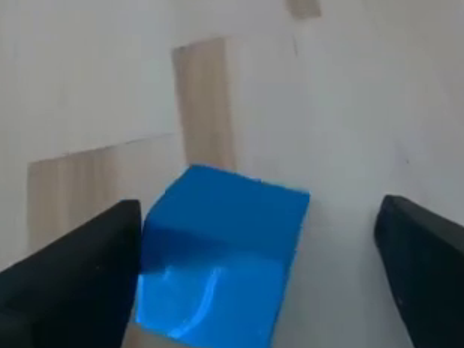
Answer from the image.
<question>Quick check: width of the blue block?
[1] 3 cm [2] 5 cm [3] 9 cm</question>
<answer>1</answer>
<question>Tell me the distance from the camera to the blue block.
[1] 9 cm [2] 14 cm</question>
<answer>1</answer>
